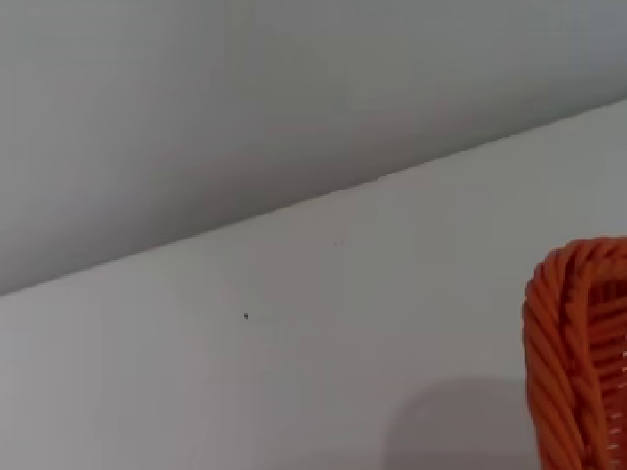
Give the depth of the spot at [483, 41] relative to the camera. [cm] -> 47.5 centimetres.
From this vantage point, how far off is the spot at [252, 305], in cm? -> 42.0 centimetres.
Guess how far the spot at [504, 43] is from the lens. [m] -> 0.483 metres.
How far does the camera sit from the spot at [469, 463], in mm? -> 362 millimetres.
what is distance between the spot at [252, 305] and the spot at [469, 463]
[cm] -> 10.8 centimetres.
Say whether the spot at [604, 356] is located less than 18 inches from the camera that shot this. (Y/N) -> Y.
